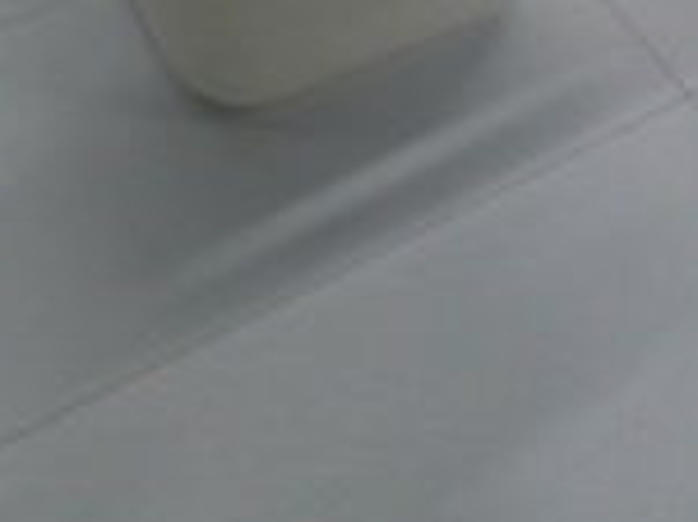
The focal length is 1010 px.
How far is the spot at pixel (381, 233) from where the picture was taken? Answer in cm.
21.1
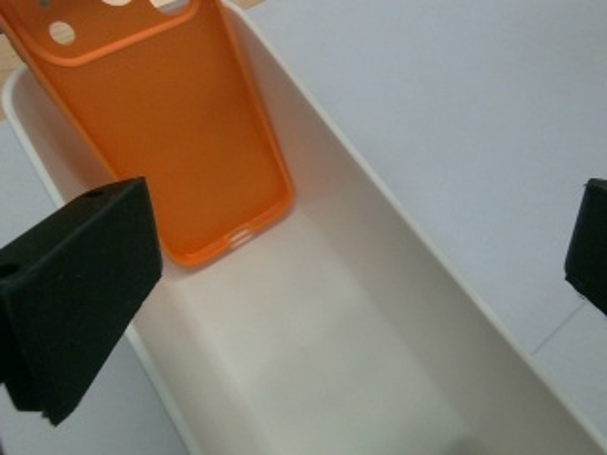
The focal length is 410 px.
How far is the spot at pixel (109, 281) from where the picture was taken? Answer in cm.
7.5
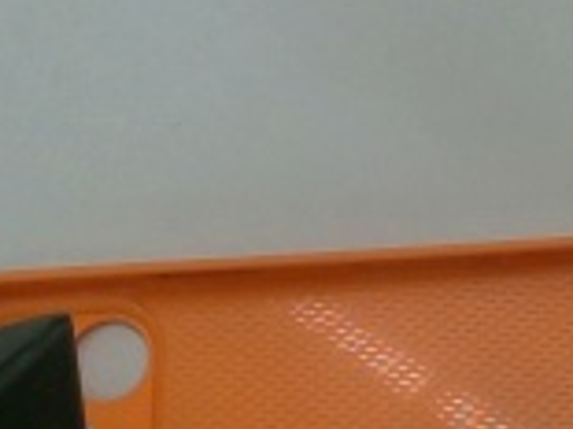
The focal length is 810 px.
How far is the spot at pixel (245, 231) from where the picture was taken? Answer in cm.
17.7
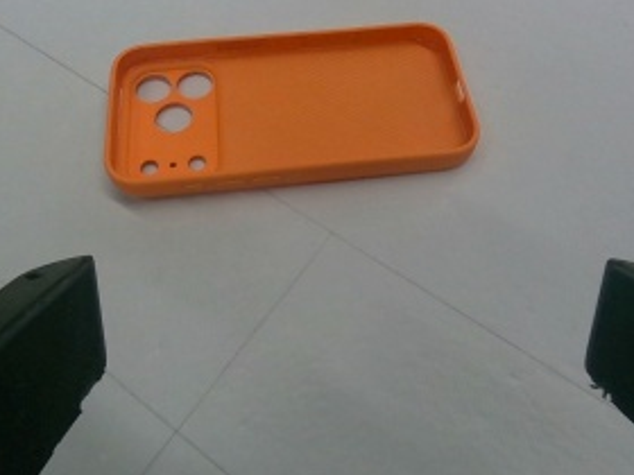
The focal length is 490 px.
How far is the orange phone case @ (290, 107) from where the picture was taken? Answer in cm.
22.2
